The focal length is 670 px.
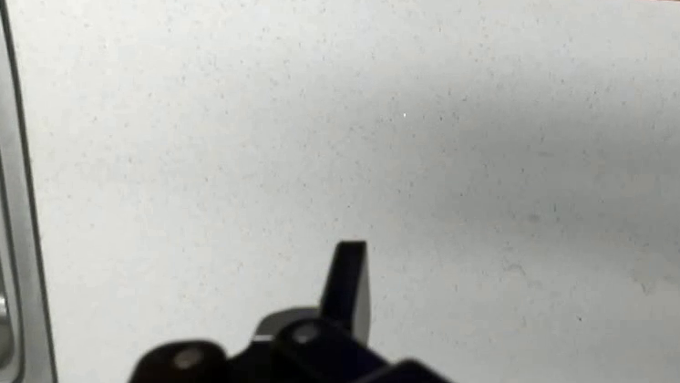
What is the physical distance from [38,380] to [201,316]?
8.86 inches

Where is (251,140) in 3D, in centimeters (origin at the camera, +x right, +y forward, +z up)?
(-9.0, 70.3, 5.2)

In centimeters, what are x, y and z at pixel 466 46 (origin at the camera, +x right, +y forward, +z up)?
(12.3, 63.6, 14.0)

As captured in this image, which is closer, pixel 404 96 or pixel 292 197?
pixel 404 96

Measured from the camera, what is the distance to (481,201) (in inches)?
27.14

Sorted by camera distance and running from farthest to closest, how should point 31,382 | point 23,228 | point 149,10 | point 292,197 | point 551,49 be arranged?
1. point 31,382
2. point 23,228
3. point 292,197
4. point 149,10
5. point 551,49

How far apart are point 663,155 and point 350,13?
13.56 inches

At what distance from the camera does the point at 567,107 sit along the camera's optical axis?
2.102ft

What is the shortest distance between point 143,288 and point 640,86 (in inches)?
22.78

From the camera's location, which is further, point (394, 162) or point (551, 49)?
point (394, 162)

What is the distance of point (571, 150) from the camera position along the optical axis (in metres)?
0.66

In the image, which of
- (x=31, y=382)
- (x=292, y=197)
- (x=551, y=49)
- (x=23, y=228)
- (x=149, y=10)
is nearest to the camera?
(x=551, y=49)

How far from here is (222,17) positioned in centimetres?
66.2

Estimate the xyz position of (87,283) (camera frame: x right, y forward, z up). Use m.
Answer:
(-0.282, 0.793, -0.103)

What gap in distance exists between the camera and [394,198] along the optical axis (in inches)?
27.64

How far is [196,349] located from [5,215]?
74.2 cm

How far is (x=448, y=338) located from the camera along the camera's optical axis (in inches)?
29.67

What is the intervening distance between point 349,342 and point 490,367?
69.5 centimetres

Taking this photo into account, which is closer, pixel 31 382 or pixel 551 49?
pixel 551 49

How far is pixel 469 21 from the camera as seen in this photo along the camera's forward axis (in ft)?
2.06

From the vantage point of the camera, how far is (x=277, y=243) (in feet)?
2.43

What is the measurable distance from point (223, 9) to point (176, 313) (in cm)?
34.9

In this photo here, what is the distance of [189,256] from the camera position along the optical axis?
0.76 meters
